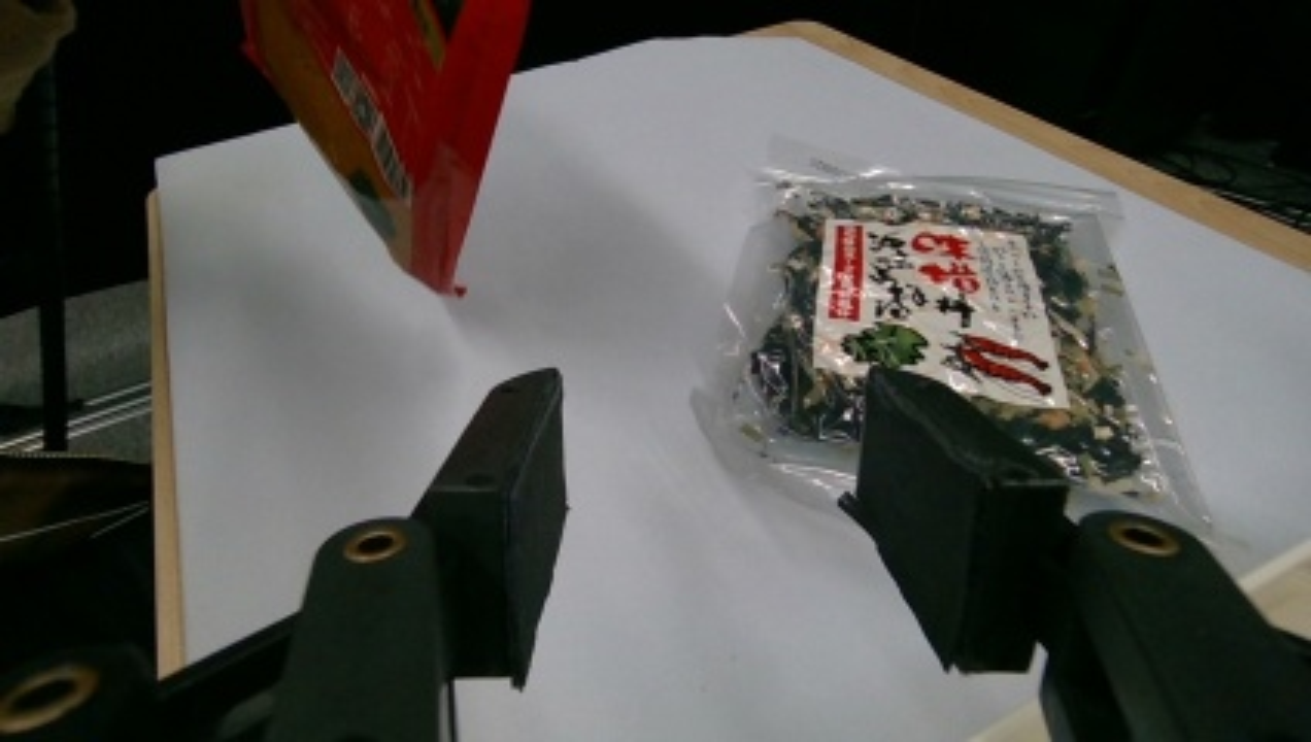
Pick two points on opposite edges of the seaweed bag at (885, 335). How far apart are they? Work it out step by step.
Actual size ≈ 17.6 cm
Edges: (727, 320), (1149, 360)
Size in the image = √((1149 − 727)² + (360 − 320)²) = 424 px
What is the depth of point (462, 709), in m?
0.201
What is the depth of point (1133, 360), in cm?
27.5
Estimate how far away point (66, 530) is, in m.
0.317
